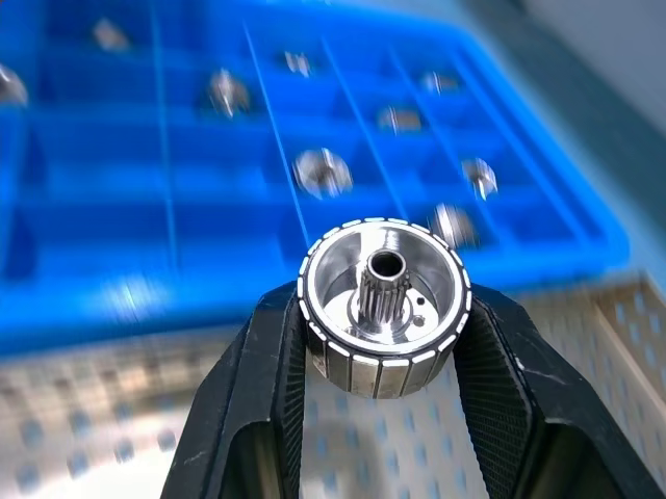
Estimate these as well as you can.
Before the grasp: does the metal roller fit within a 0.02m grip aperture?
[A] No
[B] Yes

[A]

